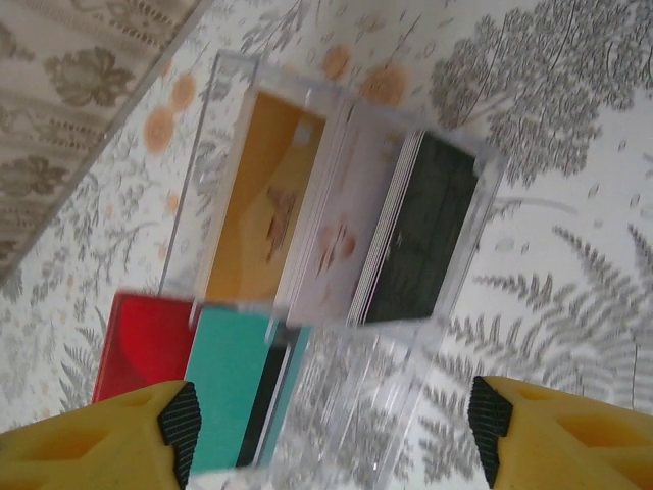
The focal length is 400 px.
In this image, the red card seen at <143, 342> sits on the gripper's left.
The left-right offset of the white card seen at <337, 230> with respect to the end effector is 0.3 cm right.
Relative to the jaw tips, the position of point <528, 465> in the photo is lower.
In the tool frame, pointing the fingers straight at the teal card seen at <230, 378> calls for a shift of 4.6 cm left and 5.9 cm down.
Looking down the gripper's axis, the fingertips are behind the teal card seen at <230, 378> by 6.9 cm.
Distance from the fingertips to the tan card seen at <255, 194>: 9.2 cm.
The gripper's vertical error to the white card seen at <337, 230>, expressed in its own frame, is 0.7 cm up.
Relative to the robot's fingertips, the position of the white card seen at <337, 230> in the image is higher.
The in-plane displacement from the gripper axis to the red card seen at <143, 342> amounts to 8.2 cm left and 4.0 cm down.
